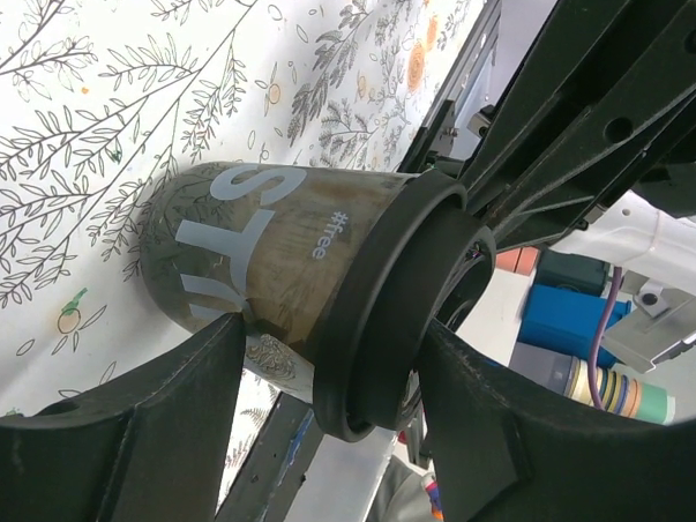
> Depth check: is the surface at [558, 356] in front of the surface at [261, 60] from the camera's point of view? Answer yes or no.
No.
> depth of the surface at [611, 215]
15.4 in.
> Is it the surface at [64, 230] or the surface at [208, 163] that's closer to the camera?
The surface at [64, 230].
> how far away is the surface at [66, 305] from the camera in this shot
5.5 in.
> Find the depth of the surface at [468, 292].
6.3 in.
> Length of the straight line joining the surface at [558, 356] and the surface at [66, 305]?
104.7 in.
